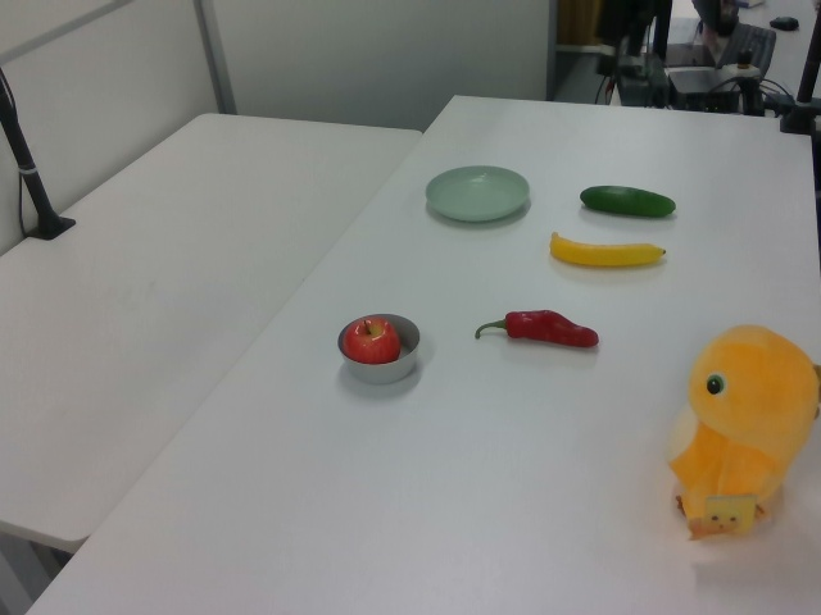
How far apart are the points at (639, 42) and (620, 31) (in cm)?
11.3
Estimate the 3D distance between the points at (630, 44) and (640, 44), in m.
0.013
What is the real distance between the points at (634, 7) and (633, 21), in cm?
1.9
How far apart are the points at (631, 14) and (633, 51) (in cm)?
10.4
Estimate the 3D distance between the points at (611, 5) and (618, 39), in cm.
3.9
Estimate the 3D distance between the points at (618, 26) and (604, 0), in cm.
3.1
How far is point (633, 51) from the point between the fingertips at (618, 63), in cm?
4.4
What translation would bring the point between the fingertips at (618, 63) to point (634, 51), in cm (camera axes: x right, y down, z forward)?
2.6, -2.3, 2.7
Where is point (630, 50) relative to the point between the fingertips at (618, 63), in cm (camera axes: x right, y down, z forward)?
2.2, -2.5, 2.9
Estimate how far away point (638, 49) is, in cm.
96.7
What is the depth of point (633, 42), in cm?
96.7
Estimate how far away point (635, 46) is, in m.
0.967
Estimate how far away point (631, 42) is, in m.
0.968
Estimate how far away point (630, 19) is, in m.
0.872
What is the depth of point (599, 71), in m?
0.911
